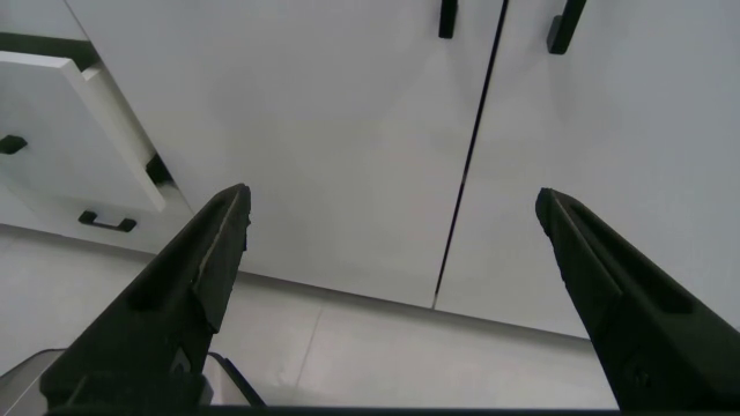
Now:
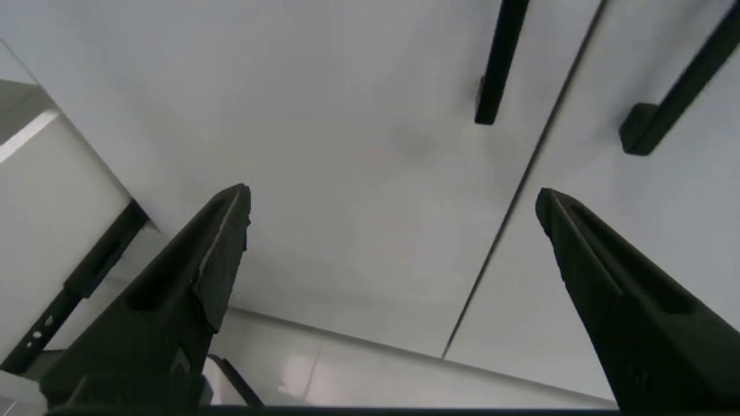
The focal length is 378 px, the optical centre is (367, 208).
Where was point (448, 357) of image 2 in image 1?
[437, 307]
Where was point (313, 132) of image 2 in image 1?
[315, 68]
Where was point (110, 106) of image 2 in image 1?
[146, 59]
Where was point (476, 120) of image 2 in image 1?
[439, 35]
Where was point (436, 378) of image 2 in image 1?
[428, 333]
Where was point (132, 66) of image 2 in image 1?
[169, 18]
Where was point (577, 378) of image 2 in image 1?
[554, 316]
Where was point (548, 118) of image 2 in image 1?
[494, 37]
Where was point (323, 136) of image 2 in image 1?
[322, 71]
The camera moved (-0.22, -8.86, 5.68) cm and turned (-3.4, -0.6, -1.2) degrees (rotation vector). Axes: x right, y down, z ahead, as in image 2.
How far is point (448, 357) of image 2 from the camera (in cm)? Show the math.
Match in image 1: (437, 307)
Lens distortion: small
Without the rotation = (437, 307) rotated by (3.4, 0.6, 1.2) degrees = (438, 285)
Parallax in y = 285 − 357 = -72 px
Pixels from centre = 285 − 208 = 77 px
Depth = (focal length × move down − pixels from centre × move ahead) / parallax = (378 × (-8.86) − 77 × 5.68) / (-72) = (-3349.08 − 437.36) / (-72) = -3786.44 / (-72) = 52.6 cm
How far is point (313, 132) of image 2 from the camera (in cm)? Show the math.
Match in image 1: (315, 68)
Lens distortion: small
Without the rotation = (315, 68) rotated by (3.4, 0.6, 1.2) degrees = (321, 41)
Parallax in y = 41 − 132 = -91 px
Pixels from centre = 41 − 208 = -167 px
Depth = (focal length × move down − pixels from centre × move ahead) / parallax = (378 × (-8.86) − (-167) × 5.68) / (-91) = (-3349.08 − (-948.56)) / (-91) = -2400.52 / (-91) = 26.4 cm
